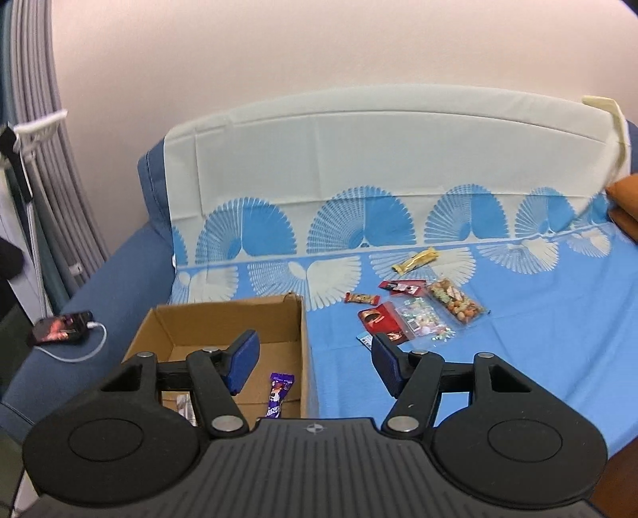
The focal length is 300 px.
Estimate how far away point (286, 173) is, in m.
0.696
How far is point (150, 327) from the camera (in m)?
0.466
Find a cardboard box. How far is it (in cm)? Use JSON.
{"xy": [171, 331], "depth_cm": 51.2}
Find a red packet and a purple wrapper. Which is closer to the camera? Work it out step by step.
Red packet: pixel (379, 319), depth: about 57.2 cm
Purple wrapper: pixel (280, 382), depth: about 41.7 cm
Comparison: 41.7 < 57.2
Closer: purple wrapper
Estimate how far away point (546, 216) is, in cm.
70.2
